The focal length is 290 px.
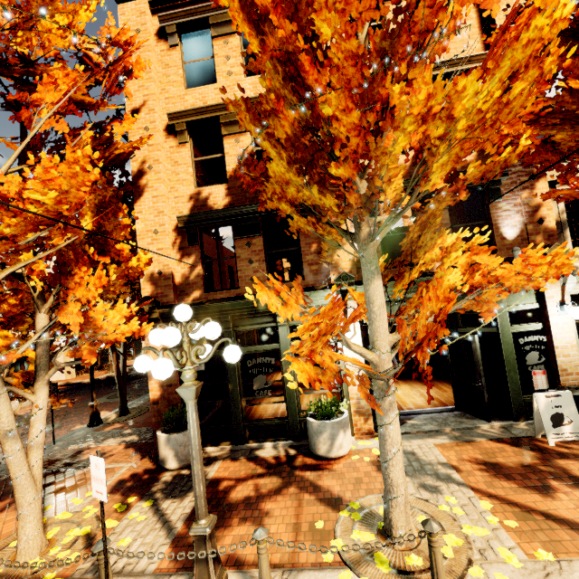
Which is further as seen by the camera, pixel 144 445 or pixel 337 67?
pixel 144 445

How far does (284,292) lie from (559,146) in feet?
23.1

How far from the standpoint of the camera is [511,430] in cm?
687

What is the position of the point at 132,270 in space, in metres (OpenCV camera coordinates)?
(-3.40, -0.40, 6.27)

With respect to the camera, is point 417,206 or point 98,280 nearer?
point 98,280

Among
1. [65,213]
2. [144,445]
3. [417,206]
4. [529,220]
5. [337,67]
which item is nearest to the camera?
[337,67]

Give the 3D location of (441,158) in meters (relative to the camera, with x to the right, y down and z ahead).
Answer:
(1.78, -1.53, 3.39)

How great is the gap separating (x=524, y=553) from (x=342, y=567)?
2.36m

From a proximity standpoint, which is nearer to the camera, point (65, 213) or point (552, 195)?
point (65, 213)

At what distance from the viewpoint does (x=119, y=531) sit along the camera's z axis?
5023 millimetres

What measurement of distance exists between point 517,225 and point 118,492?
11.3 meters

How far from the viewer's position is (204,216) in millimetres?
7977

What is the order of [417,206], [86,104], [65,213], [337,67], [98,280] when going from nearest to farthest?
1. [337,67]
2. [65,213]
3. [98,280]
4. [417,206]
5. [86,104]

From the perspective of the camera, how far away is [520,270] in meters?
3.33

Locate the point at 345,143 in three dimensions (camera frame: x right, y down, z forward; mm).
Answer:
(544, -1429, 2832)

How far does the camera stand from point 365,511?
4.78 m

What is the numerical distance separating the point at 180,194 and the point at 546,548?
9.99m

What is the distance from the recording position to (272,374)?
52.7 ft

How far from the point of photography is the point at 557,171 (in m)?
6.18

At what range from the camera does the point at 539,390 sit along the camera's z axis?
9.13 m

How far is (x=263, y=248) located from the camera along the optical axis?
7988 millimetres

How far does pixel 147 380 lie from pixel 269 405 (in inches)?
507

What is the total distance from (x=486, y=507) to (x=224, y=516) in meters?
4.31
